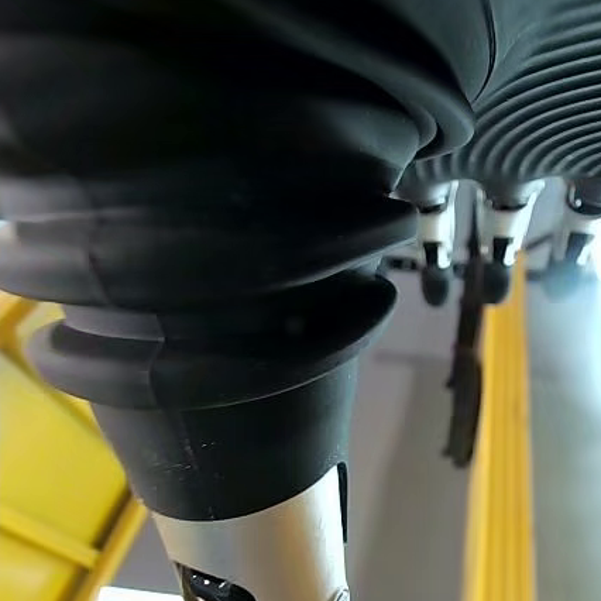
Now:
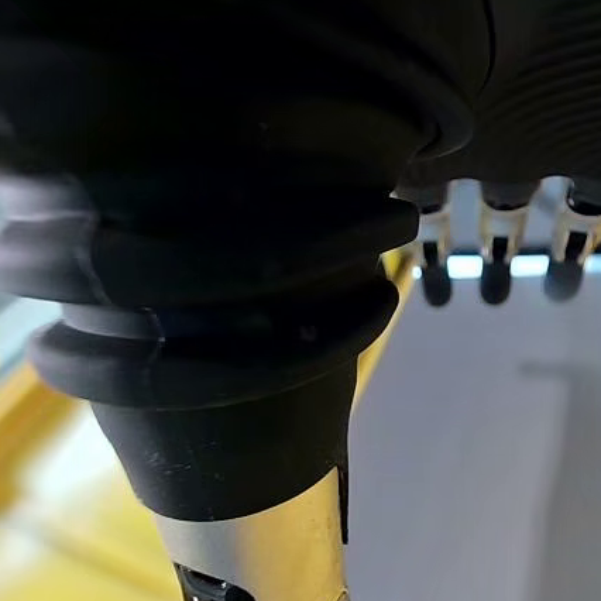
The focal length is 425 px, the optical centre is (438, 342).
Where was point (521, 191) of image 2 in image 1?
on the gripper
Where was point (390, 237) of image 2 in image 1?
on the gripper
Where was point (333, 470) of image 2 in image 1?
on the gripper
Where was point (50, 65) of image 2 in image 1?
on the gripper
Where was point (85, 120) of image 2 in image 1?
on the gripper
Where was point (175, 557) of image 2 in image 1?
on the gripper
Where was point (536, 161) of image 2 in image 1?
on the gripper
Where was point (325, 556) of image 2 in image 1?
on the gripper
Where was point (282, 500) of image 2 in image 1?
on the gripper
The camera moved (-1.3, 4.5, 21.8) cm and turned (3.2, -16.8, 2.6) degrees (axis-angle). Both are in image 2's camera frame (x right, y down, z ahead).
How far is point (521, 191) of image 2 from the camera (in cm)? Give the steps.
In image 1: it moves with the camera, so can't triangulate
Estimated depth ≈ 13.2 cm
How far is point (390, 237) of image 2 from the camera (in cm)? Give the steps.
In image 1: it moves with the camera, so can't triangulate
Estimated depth ≈ 6.8 cm
